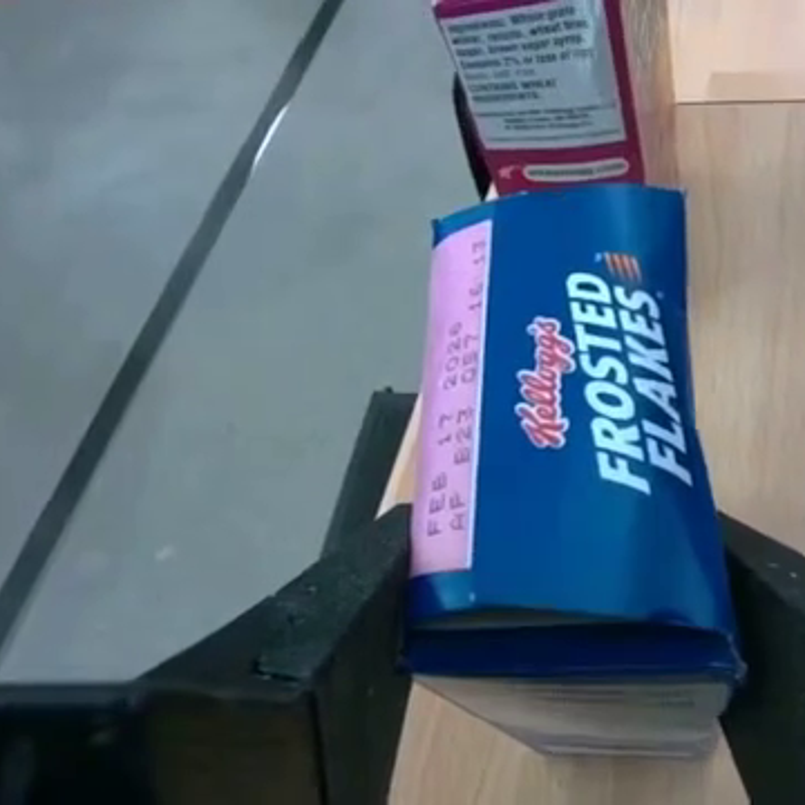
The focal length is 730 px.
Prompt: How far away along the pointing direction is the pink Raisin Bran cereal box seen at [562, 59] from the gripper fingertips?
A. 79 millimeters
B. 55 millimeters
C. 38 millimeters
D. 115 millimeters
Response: A

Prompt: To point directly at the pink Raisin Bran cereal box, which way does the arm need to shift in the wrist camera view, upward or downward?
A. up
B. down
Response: A

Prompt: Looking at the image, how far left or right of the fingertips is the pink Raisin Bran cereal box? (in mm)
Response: 6 millimeters to the right

